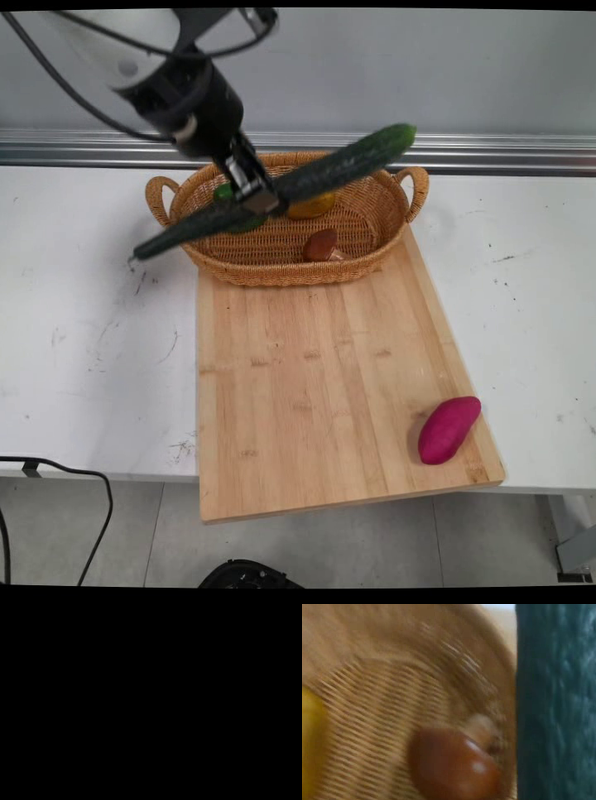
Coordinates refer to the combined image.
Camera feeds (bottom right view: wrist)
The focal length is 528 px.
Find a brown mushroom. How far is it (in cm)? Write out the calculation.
Pixel: (453, 765)
Edges: (409, 768), (494, 758)
Size in pixels = sqrt((494 - 409)^2 + (768 - 758)^2) = 86 px
Physical size: about 6.4 cm
Depth = focal length * physical size / size in pixels = 528 * 6.4 / 86 = 39.3 cm
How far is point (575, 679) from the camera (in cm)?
14.1
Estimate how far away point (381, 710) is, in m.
0.451
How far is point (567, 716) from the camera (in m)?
0.143
